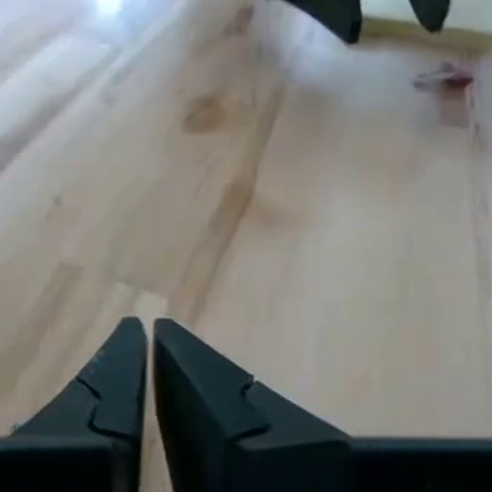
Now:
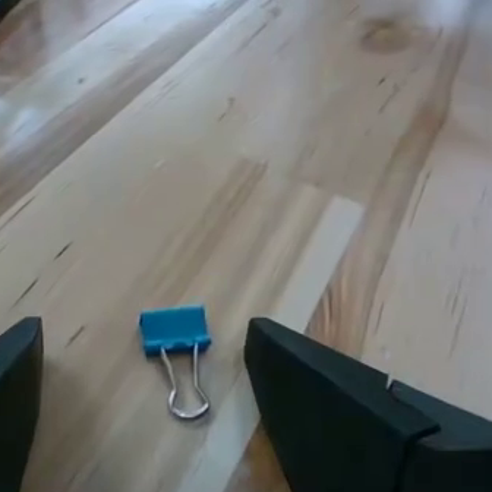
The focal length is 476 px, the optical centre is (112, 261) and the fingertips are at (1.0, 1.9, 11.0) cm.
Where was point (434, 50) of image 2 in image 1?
[247, 126]
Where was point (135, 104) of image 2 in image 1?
out of view
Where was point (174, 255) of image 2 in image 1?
out of view
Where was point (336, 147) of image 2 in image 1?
[152, 236]
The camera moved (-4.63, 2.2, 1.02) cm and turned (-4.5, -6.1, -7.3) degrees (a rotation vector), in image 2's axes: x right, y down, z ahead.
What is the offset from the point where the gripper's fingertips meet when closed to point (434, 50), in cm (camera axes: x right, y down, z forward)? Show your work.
In image 1: (247, 126)
Lens distortion: small
Corrected for the turn = (247, 126) rotated by (4.5, 6.1, 7.3) degrees = (328, 101)
Shift in x = 328 - 434 = -106 px
Pixels from centre = 328 - 112 = 216 px
Depth = (focal length * move right - pixels from centre * move ahead) / shift = (476 * (-4.63) - 216 * 1.02) / (-106) = (-2203.88 - 220.32) / (-106) = -2424.2 / (-106) = 22.9 cm
Right of the camera: about 15.7 cm
Down from the camera: about -10.3 cm
Offset = (right, down, depth) - fingertips = (15.7, -10.3, 22.9) - (1.0, 1.9, 11.0) = (14.7, -12.2, 11.9) cm
Between the fingers? no
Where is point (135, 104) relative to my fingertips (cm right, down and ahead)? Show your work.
In image 1: out of view, so can't triangulate
Depth by eye: about 19.2 cm
Right of the camera = (x - centre x) * depth / focal length = (135 - 112) * 19.2 / 476 = 0.9 cm
Down from the camera = (y - centre y) * depth / focal length = (104 - 261) * 19.2 / 476 = -6.3 cm
Offset = (right, down, depth) - fingertips = (0.9, -6.3, 19.2) - (1.0, 1.9, 11.0) = (-0.1, -8.2, 8.2) cm
Between the fingers? no
